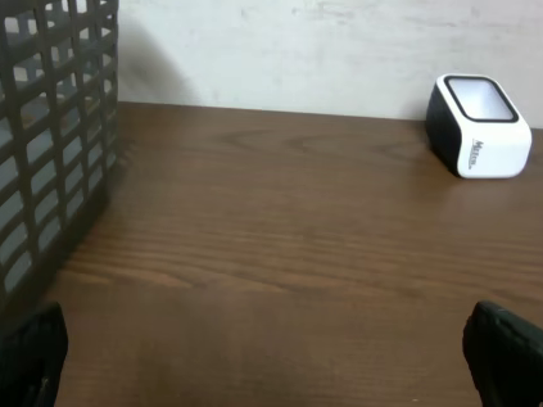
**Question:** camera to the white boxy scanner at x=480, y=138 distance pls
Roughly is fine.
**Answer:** roughly 18 inches

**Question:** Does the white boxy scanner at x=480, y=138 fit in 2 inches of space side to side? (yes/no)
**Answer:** no

